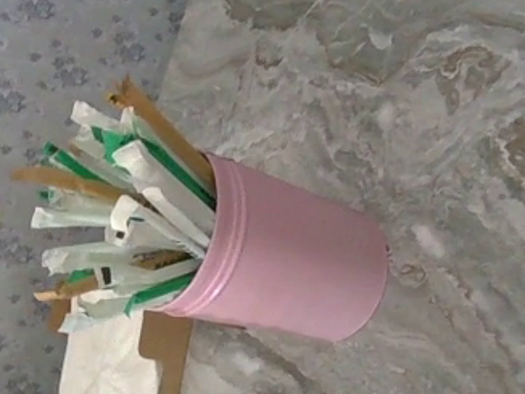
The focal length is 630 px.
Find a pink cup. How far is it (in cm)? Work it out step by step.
Position in the image: (297, 262)
Edges: (263, 327), (307, 191)
Span in the image = sqrt((307 - 263)^2 + (327 - 191)^2) = 143 px
Real span ≈ 9.5 cm
Depth = focal length * real span / span in the image = 630 * 9.5 / 143 = 41.9 cm
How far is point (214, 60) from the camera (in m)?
0.699
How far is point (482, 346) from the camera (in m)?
0.380
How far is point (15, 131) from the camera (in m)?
0.751
